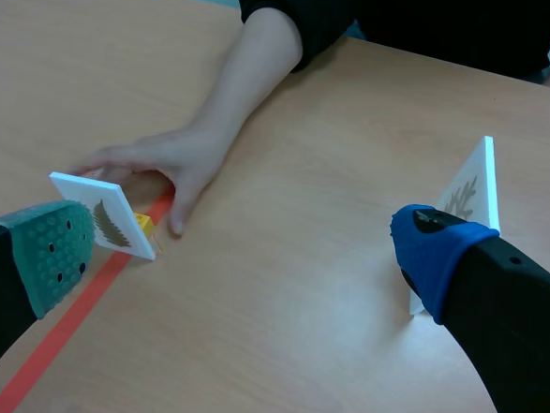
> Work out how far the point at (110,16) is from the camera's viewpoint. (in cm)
64 cm
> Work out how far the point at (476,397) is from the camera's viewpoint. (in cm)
31 cm
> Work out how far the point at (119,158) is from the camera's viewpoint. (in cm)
37 cm
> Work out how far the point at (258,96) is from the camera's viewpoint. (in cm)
44 cm
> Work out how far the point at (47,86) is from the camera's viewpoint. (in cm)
53 cm
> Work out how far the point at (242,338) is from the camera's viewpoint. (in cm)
34 cm
